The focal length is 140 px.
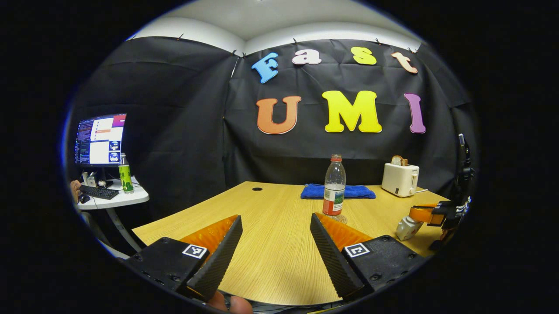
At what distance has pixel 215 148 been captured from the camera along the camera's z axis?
80.6cm

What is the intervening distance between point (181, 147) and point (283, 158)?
0.573 metres

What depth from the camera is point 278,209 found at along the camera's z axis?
447mm

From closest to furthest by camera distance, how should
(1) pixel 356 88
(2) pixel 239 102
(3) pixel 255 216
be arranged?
(3) pixel 255 216 → (1) pixel 356 88 → (2) pixel 239 102

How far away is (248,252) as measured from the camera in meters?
0.220

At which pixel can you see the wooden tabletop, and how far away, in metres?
[270,244], 0.254 metres

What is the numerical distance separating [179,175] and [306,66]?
3.661 ft

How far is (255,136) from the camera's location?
2.672ft

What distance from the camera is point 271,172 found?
80.6cm

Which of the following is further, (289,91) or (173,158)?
(289,91)

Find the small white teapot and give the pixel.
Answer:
(408, 227)

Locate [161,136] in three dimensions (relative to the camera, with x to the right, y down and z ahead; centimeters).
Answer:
(-59.1, -12.6, 50.1)

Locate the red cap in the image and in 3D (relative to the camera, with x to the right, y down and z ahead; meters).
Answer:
[336, 158], at (0.151, 0.001, 0.339)

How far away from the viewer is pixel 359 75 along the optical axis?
629 millimetres

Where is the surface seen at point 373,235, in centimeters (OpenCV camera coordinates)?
(24.1, 22.1, 23.6)

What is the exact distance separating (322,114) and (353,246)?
77.0 cm

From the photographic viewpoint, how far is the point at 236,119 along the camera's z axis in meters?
0.836

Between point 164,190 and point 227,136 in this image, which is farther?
point 227,136

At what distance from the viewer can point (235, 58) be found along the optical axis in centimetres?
88.6

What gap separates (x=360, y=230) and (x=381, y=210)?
0.163m
